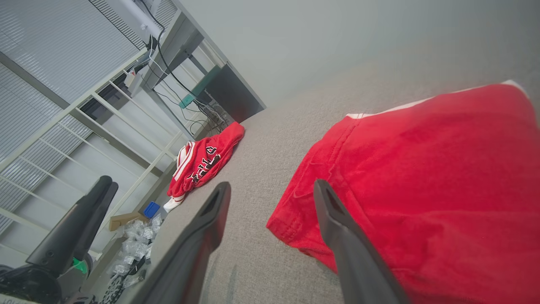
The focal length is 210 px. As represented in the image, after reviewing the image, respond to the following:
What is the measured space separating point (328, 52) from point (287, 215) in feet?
2.280

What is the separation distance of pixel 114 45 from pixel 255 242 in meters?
2.863

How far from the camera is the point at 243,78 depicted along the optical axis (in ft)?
2.973

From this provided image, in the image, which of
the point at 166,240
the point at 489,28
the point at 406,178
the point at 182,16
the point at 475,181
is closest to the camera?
the point at 475,181

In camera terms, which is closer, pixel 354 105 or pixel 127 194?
pixel 354 105

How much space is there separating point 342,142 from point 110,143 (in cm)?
259.5

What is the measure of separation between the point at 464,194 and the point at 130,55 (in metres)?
2.976

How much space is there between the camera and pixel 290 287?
0.629ft

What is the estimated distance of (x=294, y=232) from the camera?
0.137 m

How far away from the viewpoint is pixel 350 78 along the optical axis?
0.355m

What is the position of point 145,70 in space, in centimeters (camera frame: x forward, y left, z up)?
(119.1, 72.0, 56.8)

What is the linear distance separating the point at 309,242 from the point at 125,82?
5.891 ft

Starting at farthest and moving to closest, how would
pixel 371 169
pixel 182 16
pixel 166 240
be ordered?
1. pixel 182 16
2. pixel 166 240
3. pixel 371 169

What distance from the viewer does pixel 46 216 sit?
180.4 centimetres

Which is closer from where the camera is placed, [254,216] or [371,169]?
[371,169]

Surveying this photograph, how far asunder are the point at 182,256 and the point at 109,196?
7.76 inches

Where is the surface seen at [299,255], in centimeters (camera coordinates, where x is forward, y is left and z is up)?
(20.1, -2.8, -8.4)

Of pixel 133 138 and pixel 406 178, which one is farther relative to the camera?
pixel 133 138

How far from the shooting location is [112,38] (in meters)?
2.135

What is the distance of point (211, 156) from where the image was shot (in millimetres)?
546

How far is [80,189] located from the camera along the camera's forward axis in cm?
195.3

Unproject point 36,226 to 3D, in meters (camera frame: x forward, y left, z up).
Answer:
(1.751, 2.081, -0.511)

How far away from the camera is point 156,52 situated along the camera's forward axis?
3.371 ft
